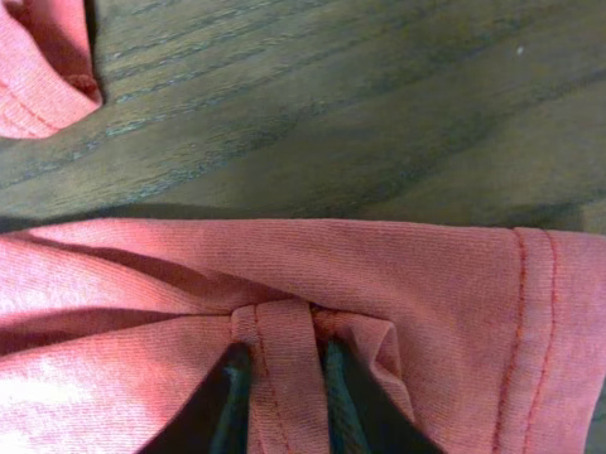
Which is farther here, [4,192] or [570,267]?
[4,192]

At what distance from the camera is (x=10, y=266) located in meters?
0.097

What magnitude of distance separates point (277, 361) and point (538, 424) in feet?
0.199

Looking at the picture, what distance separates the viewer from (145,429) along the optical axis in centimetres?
9.3

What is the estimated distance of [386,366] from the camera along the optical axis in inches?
3.65

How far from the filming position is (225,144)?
4.22 inches

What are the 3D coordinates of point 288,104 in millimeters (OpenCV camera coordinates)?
(-4, -32, 106)

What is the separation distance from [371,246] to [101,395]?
71mm

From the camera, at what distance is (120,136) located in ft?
0.358

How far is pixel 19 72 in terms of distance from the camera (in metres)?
0.094

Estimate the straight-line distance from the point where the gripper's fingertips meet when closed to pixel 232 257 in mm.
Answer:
30

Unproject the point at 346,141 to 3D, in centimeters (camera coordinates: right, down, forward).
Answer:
(1.1, -2.2, 10.5)

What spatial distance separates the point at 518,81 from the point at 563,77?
0.41 inches

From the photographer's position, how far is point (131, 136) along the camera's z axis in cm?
10.9

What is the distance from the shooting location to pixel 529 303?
92mm

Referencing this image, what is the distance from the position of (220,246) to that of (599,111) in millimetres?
96

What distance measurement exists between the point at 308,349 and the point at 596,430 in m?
0.071

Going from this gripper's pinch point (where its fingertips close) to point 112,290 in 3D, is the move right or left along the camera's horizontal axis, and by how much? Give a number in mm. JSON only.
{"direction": "left", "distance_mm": 41}

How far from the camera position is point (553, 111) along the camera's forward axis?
0.101m

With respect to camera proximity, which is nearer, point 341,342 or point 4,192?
point 341,342

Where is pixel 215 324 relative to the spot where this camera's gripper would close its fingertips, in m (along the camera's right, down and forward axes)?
(-0.016, -0.011, 0.001)

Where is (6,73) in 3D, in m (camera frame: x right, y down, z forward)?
(-0.071, -0.037, 0.094)
